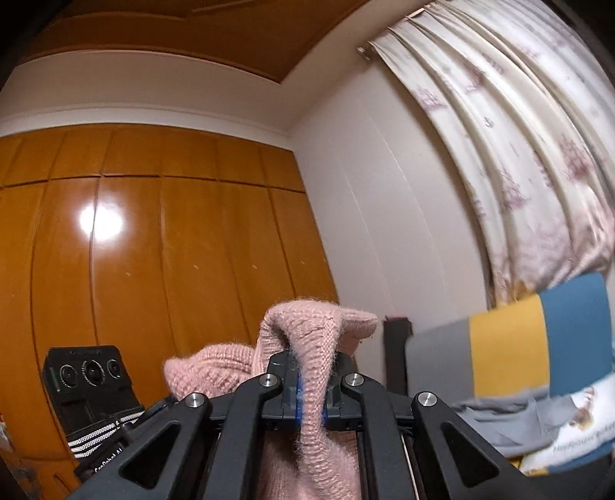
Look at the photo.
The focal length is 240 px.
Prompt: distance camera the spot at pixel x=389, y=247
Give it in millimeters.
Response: 1402 millimeters.

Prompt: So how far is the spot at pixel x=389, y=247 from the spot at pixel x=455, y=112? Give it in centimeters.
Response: 93.6 centimeters.

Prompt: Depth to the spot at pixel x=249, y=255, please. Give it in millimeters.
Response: 1342 millimeters.

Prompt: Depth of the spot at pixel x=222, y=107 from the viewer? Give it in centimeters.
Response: 146.5 centimeters.

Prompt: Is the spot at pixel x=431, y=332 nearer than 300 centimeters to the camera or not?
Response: Yes.

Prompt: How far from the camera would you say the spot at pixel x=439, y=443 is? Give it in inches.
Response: 1.9 inches.

